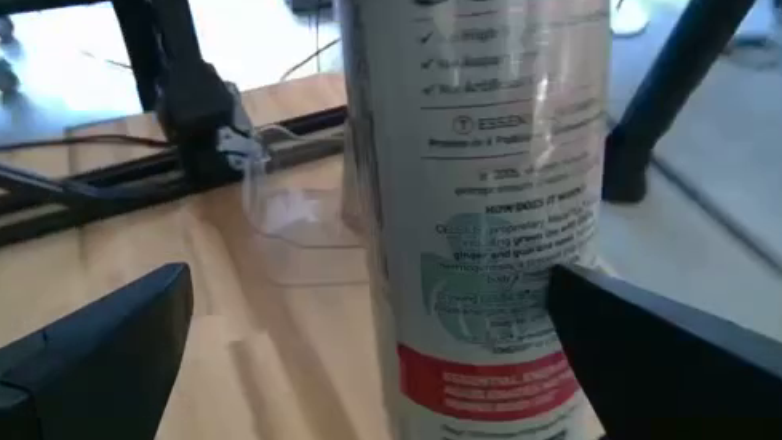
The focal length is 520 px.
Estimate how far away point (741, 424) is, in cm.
6.3
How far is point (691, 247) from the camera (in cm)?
170.1
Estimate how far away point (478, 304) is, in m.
0.107
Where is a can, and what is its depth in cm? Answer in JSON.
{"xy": [475, 10], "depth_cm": 9.0}
